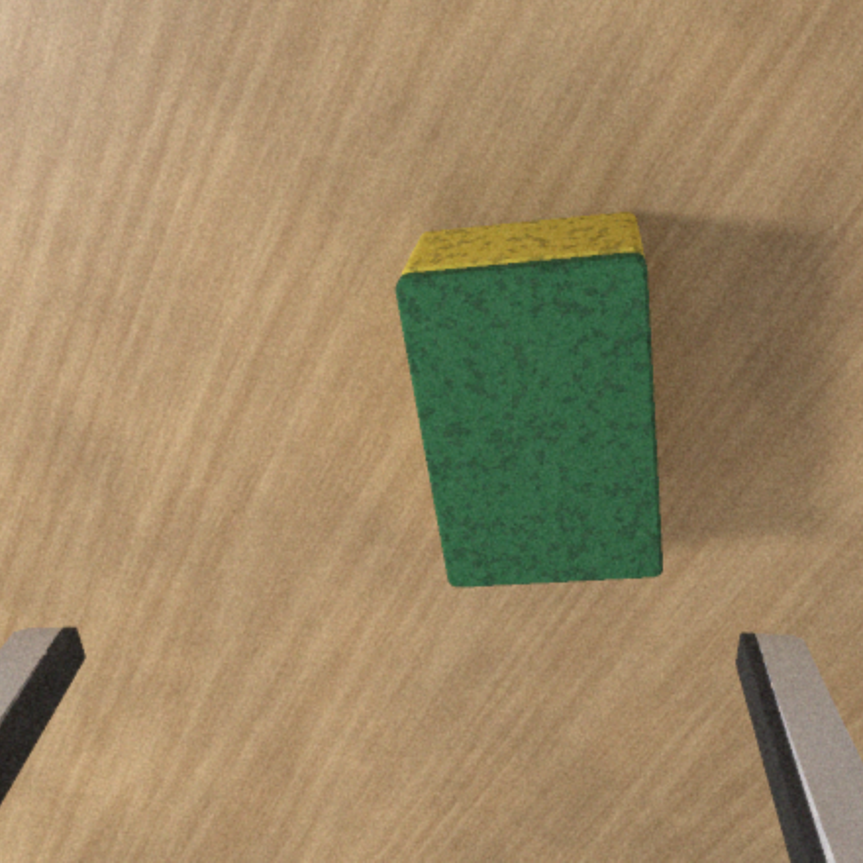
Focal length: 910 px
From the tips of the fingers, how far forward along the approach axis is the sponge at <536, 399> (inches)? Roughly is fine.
The remaining forward travel before the fingers are even with the sponge at <536, 399> is 4 in.
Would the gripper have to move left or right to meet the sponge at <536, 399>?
From the hand's current position, the sponge at <536, 399> is to the right.
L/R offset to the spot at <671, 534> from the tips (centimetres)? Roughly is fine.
The arm's lateral step to align the jaws with the spot at <671, 534> is 6 cm right.
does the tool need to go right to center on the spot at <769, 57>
Yes
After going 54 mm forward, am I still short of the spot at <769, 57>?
Yes
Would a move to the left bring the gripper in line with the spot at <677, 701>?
No
